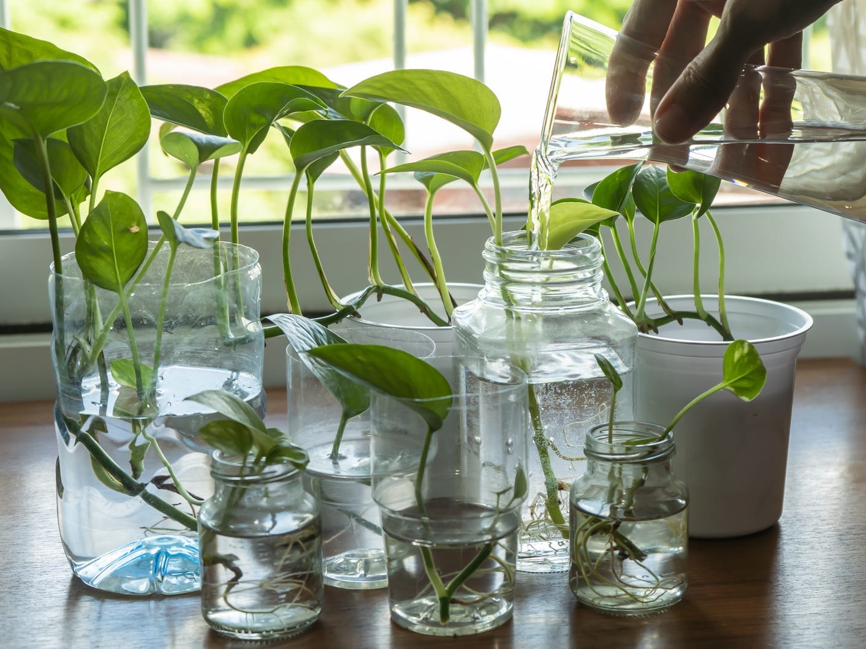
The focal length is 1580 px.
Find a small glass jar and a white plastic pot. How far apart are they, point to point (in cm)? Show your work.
Small glass jar: at (556, 368), depth ≈ 68.8 cm
White plastic pot: at (724, 422), depth ≈ 73.1 cm
Offset across the image ≈ 8.3 cm
Depth offset = 73.1 - 68.8 = 4.3 cm
Total distance = √(offset across the image² + depth offset²) = √(8.3² + 4.3²) = 9.3 cm
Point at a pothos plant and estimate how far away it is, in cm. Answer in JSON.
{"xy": [433, 414], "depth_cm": 61.8}
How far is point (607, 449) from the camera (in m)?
0.658
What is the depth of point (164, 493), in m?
0.671
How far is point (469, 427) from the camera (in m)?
0.641
